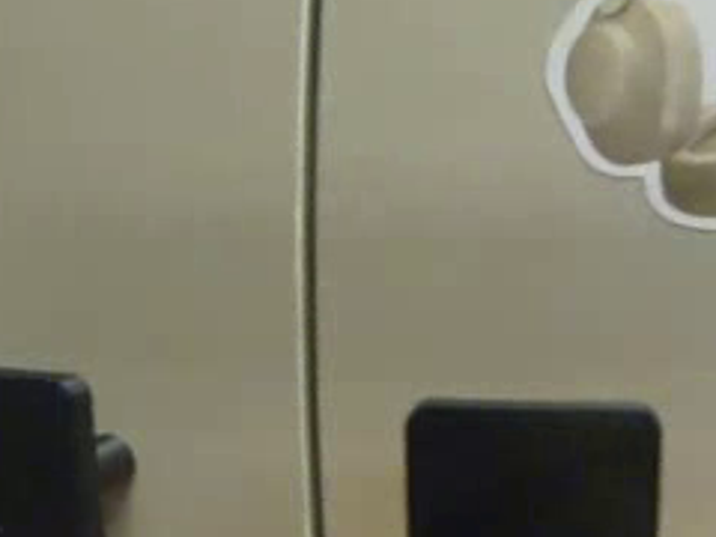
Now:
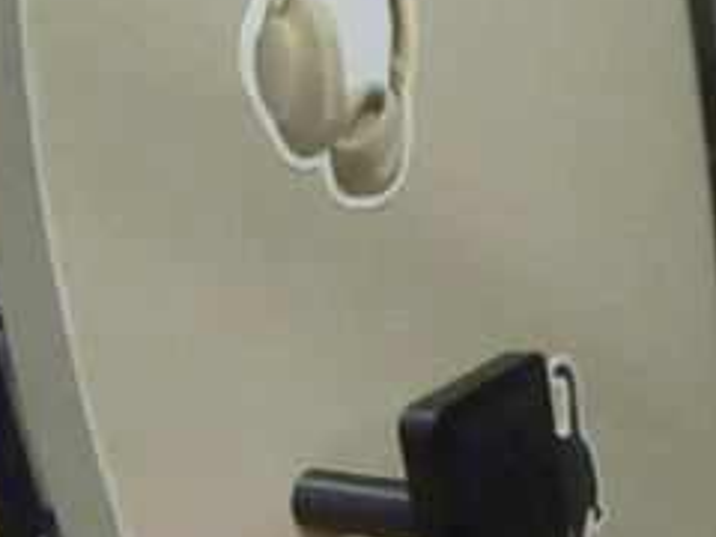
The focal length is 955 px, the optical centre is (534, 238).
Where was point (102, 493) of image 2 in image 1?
moved
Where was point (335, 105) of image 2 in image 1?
moved
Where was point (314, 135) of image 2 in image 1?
moved
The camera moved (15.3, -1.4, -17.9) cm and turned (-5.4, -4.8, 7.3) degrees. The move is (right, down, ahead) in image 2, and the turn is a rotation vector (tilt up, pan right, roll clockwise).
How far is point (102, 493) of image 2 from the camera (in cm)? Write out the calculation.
Match in image 1: it moved, so can't triangulate
Estimated depth ≈ 10.3 cm
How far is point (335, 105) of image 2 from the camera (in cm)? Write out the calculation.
Match in image 1: it moved, so can't triangulate
Estimated depth ≈ 14.3 cm
